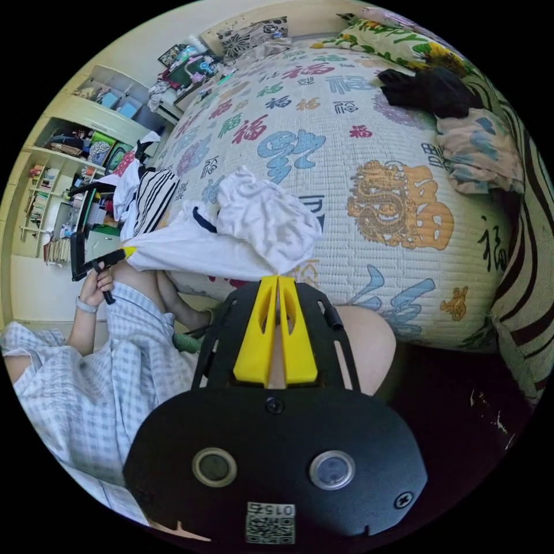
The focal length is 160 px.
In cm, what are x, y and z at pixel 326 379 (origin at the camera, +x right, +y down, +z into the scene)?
(1.9, 3.9, 5.7)

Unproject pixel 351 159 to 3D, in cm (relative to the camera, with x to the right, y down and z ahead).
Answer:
(13.6, -22.4, 23.2)

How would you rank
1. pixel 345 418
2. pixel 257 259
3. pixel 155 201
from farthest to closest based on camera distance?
pixel 155 201, pixel 257 259, pixel 345 418

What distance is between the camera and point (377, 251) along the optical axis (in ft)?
0.698

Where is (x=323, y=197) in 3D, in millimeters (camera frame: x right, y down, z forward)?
(78, -143, 251)

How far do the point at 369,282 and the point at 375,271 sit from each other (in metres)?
0.019

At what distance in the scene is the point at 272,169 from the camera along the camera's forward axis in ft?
0.967

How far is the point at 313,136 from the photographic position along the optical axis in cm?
26.2

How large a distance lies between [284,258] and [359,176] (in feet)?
0.649

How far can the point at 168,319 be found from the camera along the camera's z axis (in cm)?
42.3

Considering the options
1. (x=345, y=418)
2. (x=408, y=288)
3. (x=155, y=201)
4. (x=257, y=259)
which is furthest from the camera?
(x=155, y=201)

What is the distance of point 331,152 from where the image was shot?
0.248 meters

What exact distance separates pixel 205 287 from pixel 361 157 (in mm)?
443

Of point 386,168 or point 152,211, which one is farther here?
point 152,211

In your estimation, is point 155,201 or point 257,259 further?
point 155,201

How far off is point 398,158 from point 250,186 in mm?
299

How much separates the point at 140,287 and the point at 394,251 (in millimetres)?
624

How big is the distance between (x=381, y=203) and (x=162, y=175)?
2.186 ft

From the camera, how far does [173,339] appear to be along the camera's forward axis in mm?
410

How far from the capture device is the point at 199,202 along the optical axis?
1.254ft

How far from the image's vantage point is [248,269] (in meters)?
0.280

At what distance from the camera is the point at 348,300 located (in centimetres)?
23.2

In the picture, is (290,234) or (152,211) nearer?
(290,234)
